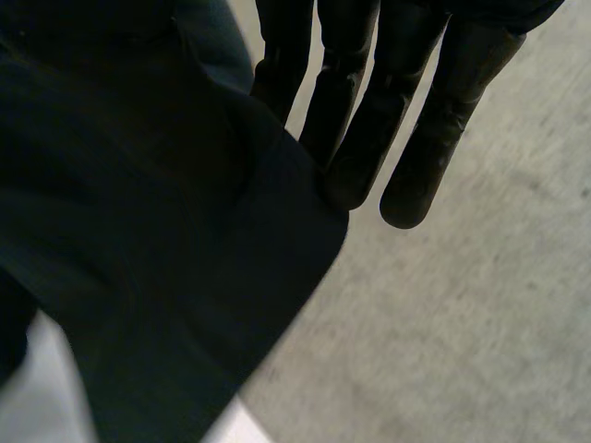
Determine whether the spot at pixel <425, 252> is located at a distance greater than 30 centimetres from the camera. yep
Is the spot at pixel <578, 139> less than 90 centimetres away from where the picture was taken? yep
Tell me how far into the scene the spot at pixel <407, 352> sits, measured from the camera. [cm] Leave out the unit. 54.5
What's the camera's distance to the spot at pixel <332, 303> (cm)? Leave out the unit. 59.0
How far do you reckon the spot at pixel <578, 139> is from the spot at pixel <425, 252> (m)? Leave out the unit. 0.273
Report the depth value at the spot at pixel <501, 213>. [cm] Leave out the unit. 53.9
